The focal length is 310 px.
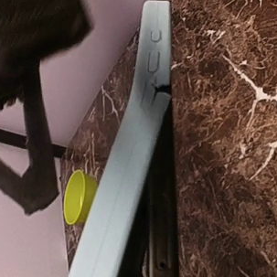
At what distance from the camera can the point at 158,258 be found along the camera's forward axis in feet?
0.240

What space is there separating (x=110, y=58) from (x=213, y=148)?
0.523 metres

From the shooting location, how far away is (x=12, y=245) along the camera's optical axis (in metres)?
0.701

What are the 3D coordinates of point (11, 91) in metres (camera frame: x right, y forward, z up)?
(-0.063, 0.146, 0.023)

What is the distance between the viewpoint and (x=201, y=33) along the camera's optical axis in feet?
1.561

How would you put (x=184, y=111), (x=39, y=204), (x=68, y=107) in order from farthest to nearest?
(x=68, y=107) > (x=184, y=111) > (x=39, y=204)

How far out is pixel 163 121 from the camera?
3.42 inches

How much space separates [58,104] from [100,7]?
318mm

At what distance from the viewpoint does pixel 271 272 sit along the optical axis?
272 mm

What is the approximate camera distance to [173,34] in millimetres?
551

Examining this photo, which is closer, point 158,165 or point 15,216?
point 158,165

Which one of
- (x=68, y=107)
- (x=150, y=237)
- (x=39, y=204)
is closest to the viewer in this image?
(x=150, y=237)

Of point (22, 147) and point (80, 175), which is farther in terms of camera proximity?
point (22, 147)

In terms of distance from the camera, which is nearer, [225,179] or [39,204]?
[39,204]

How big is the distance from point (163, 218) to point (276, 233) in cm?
25.1

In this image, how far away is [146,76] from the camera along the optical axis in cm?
9.7

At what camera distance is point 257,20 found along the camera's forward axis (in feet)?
1.223

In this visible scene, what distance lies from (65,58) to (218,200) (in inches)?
23.55

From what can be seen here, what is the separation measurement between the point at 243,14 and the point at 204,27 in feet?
0.276

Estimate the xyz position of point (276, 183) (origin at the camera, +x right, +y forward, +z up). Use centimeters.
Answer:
(14.1, 29.7, -4.6)

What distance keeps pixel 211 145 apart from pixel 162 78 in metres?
0.314

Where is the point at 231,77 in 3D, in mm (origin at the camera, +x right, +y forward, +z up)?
(121, 395, 80)

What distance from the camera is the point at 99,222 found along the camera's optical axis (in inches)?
2.84
